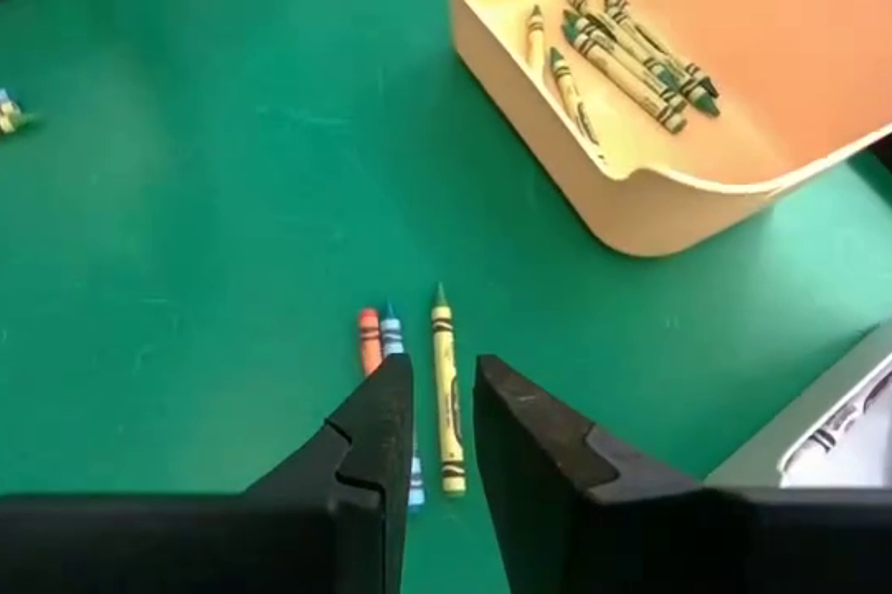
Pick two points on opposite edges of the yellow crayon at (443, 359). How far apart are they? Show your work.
Actual span ≈ 8.9 cm
Opposite edges: (438, 286), (454, 495)
Span in the image = √((454 − 438)² + (495 − 286)²) = 210 px
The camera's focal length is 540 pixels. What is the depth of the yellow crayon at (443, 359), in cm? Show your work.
Depth = focal length × actual span / span in the image = 540 × 8.9 / 210 = 22.9 cm
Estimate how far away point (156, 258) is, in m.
0.255
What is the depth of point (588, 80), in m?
0.298
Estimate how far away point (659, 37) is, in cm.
30.6
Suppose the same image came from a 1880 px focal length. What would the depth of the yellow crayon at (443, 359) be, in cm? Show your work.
Depth = focal length × actual span / span in the image = 1880 × 8.9 / 210 = 79.7 cm
